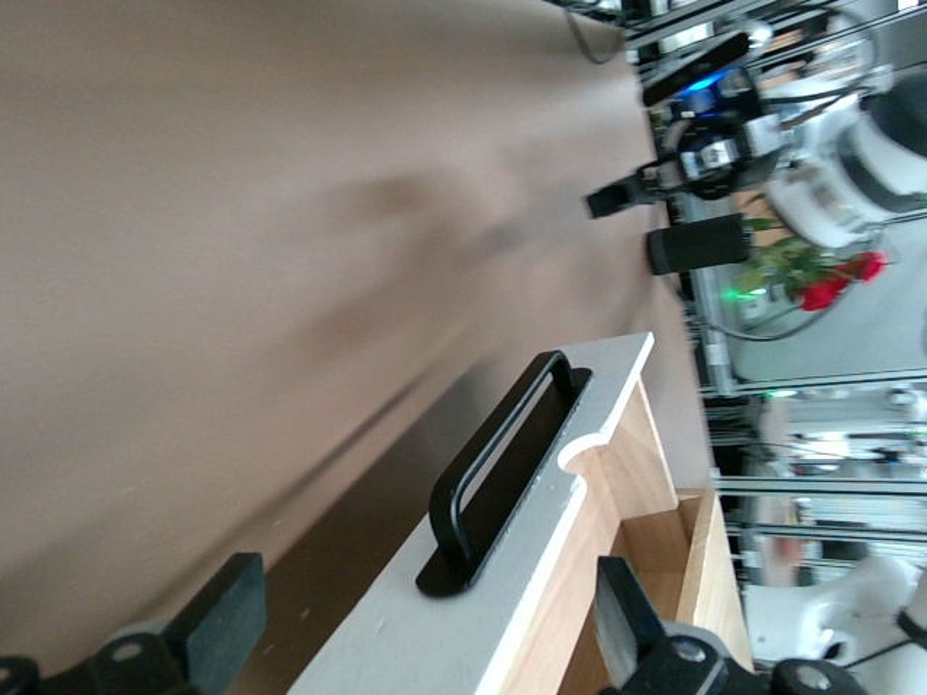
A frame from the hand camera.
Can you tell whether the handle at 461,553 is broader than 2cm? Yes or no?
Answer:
Yes
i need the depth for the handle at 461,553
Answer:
22.1cm
